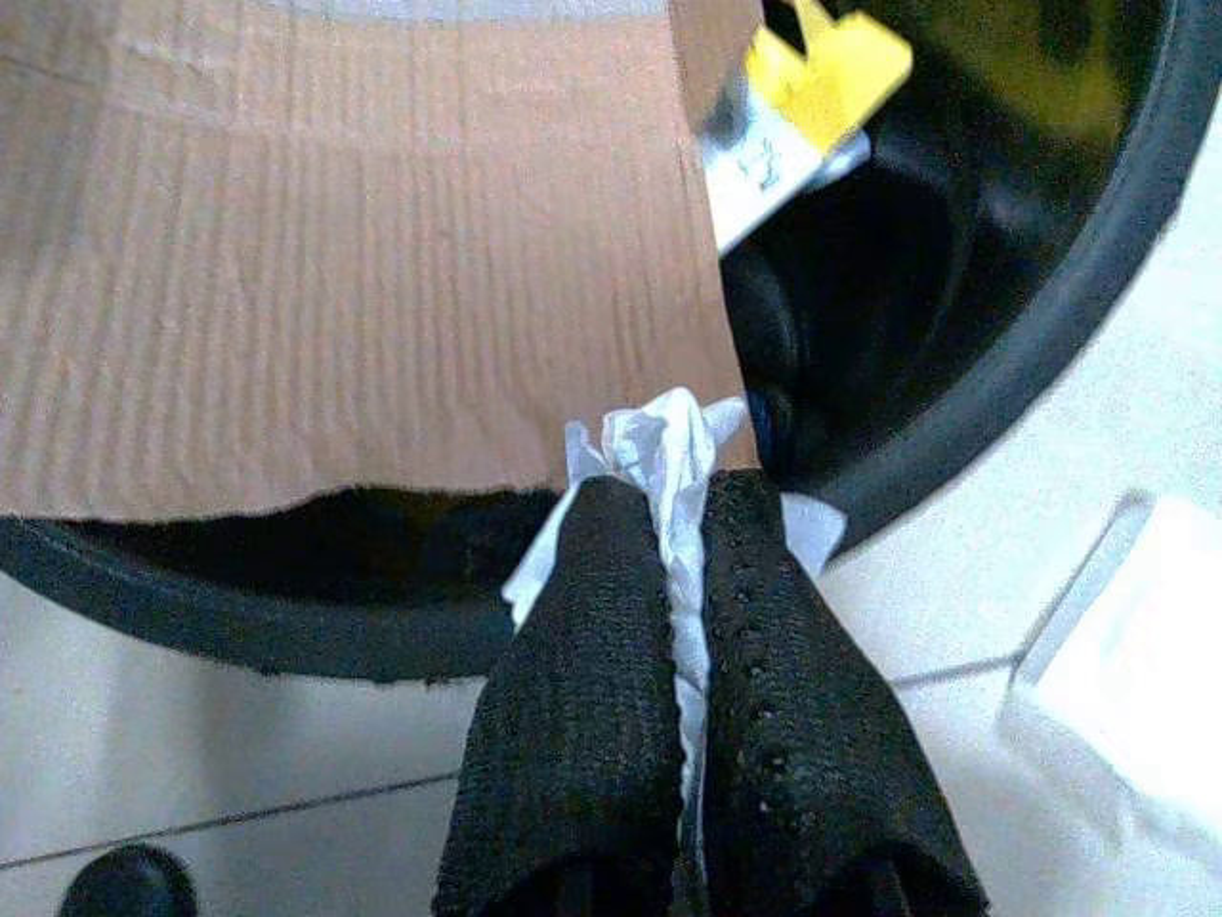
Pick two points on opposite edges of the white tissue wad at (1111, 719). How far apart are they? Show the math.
Actual size ≈ 14.5 cm
Edge pixels: (1111, 524), (1111, 835)
Size in the image = 835 - 524 = 311 px
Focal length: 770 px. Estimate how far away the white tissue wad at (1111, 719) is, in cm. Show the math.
Depth = focal length · actual size / size in the image = 770 · 14.5 / 311 = 35.9 cm
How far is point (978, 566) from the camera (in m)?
0.384
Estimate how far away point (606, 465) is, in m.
0.101
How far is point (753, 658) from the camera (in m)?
0.064
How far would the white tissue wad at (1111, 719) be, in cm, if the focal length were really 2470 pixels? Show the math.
Depth = focal length · actual size / size in the image = 2470 · 14.5 / 311 = 115.2 cm
